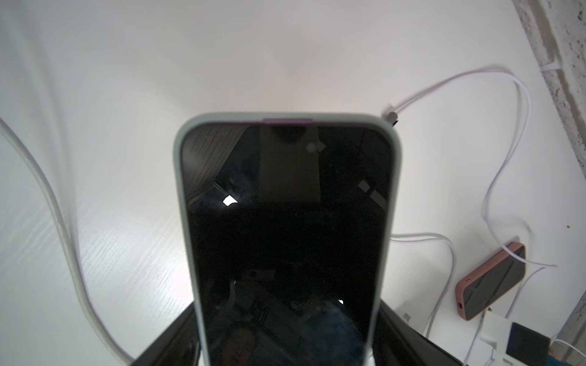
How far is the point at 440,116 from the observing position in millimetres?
256

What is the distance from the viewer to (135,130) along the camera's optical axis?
0.163 metres

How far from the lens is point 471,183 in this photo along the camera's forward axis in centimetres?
29.4

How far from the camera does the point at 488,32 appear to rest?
0.254 meters

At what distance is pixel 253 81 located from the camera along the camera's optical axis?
0.183 meters

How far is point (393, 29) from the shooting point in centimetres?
21.6

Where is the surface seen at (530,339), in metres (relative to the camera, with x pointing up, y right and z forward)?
(-0.142, 0.243, 0.205)

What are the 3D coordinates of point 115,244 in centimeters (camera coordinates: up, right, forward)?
(-4.5, -14.8, 17.4)

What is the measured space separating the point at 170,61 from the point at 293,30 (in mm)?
108

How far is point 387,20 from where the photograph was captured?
21.2 centimetres

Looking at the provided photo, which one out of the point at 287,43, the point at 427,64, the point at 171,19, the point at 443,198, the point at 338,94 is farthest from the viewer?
the point at 443,198

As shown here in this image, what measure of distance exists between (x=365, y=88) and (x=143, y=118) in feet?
0.691

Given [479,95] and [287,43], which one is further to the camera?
[479,95]

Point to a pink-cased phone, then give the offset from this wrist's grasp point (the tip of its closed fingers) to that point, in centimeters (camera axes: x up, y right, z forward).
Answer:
(491, 282), offset (-9.7, 33.7, 24.3)

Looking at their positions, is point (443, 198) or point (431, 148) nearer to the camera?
point (431, 148)

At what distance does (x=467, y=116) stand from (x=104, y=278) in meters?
0.435

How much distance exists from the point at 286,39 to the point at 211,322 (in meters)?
0.206

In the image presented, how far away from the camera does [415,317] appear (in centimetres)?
31.0
